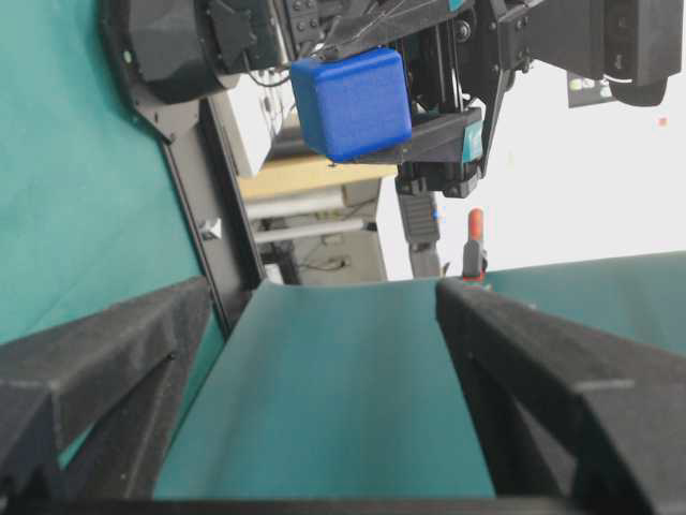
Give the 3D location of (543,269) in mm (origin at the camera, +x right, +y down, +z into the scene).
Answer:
(255, 1, 866)

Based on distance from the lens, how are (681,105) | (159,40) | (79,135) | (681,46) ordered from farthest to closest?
(681,105)
(159,40)
(79,135)
(681,46)

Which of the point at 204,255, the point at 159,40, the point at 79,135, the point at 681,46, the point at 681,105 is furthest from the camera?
the point at 681,105

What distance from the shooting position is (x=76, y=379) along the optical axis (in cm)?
9.2

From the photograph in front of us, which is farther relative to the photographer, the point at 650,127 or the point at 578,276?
the point at 650,127

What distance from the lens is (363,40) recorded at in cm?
29.5

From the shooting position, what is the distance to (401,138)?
30.3cm

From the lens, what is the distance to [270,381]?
77.3 centimetres

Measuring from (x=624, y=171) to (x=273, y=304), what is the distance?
2.294 metres

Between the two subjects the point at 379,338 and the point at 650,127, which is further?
the point at 650,127

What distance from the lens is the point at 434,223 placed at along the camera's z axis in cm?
234.7

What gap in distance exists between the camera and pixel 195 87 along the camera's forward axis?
700 millimetres

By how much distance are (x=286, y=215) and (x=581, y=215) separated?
1.358 m

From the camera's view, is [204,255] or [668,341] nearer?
[668,341]

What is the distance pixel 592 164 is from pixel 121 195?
2487 millimetres

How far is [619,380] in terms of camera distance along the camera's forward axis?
0.295 ft

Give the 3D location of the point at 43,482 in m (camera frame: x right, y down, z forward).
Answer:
(-0.035, 0.026, 0.083)

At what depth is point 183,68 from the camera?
2.227ft

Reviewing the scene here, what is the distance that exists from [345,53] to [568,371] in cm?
22.4

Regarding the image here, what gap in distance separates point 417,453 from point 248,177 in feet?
1.919

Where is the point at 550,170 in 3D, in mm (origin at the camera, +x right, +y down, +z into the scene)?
(855, -397, 2813)

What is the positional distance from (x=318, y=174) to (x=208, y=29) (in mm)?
1379

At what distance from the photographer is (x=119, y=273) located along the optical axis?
2.123ft
